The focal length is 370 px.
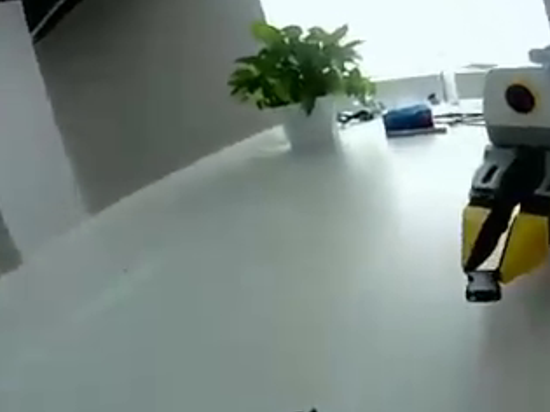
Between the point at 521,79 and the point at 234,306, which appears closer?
the point at 521,79

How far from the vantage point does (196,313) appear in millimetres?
322

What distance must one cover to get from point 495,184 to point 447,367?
13.6 cm

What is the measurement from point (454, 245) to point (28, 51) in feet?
11.890

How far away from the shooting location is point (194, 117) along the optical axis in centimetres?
297.8

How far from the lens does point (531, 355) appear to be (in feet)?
0.555

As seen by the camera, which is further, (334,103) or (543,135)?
(334,103)

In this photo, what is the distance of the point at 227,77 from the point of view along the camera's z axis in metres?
2.720

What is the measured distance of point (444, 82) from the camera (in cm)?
123.4

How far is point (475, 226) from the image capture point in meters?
0.214

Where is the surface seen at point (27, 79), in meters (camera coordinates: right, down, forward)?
(-2.113, -1.260, 2.614)

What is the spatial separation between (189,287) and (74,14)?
3989mm

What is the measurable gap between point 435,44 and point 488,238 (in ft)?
7.180

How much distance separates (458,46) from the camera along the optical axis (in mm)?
1885

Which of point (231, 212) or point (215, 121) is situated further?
point (215, 121)

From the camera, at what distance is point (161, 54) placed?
288.1 centimetres

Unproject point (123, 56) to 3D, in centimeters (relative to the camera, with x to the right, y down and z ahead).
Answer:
(-135.4, -145.4, 305.1)

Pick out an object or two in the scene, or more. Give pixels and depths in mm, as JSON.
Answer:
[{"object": "table", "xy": [212, 273], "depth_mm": 395}, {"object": "potted plant", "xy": [295, 74], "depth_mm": 897}]
